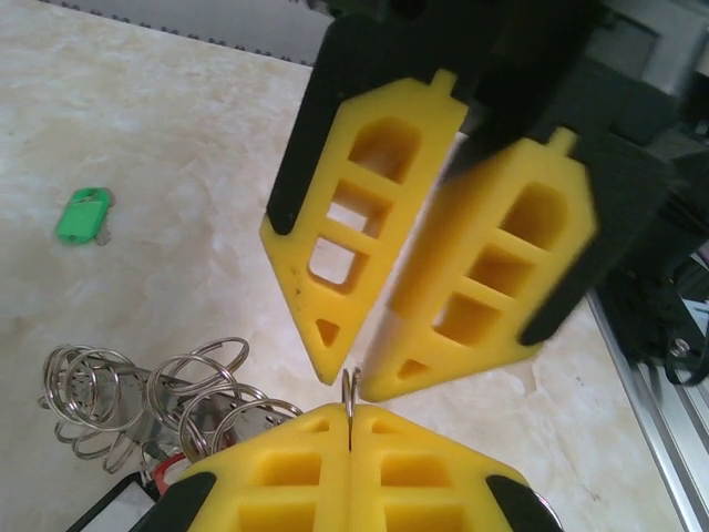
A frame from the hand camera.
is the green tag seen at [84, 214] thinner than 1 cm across No.
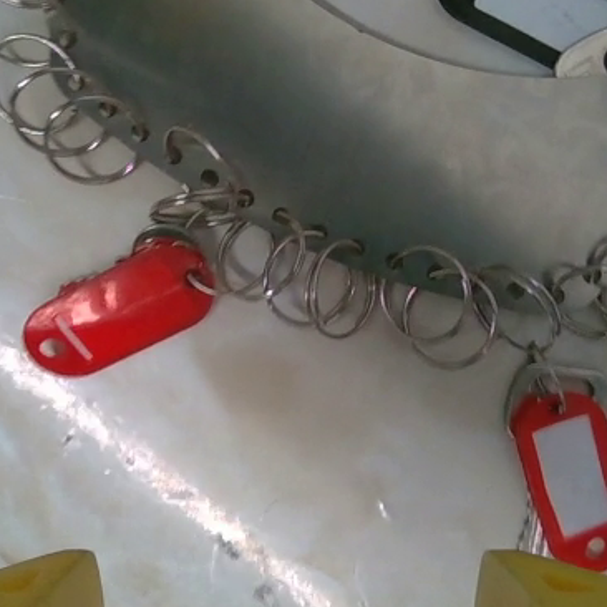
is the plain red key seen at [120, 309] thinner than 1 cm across No.
